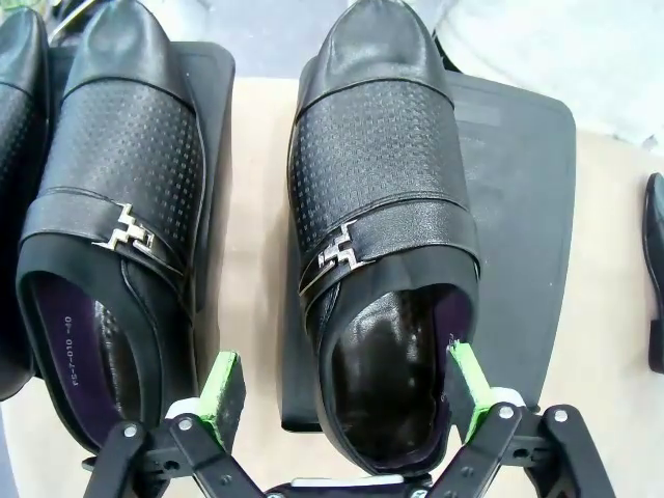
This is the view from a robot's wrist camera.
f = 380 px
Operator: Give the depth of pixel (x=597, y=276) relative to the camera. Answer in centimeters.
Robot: 35.4
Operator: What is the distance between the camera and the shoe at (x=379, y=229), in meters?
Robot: 0.153
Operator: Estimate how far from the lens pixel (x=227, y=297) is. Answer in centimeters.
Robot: 30.6
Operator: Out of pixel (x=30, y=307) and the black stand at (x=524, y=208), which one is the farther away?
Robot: black stand at (x=524, y=208)
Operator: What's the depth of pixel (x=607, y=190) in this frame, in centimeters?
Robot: 37.2
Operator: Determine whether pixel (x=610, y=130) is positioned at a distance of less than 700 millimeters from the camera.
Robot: yep
